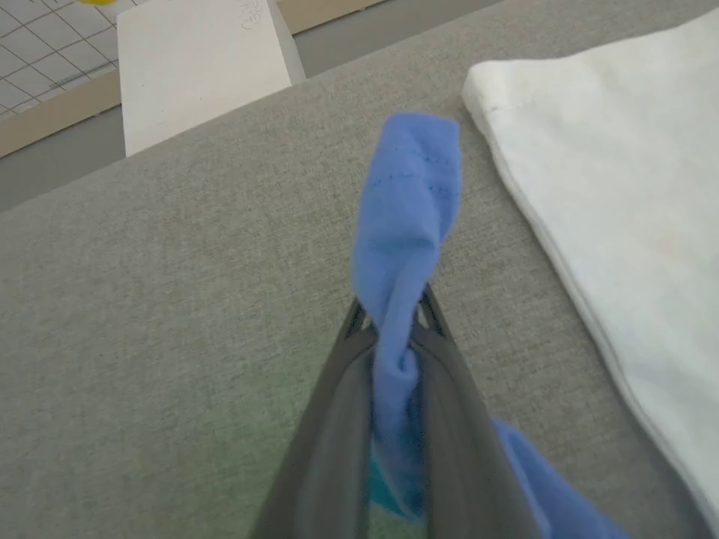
closest between point (240, 221) and point (569, 119): Point (569, 119).
closest between point (277, 333) and point (587, 457): Point (587, 457).
closest between point (252, 358) and point (67, 69): Point (252, 358).
point (138, 280) distance from viewpoint: 13.7 centimetres.
measured distance point (252, 358) to point (569, 119): 12.8 centimetres.
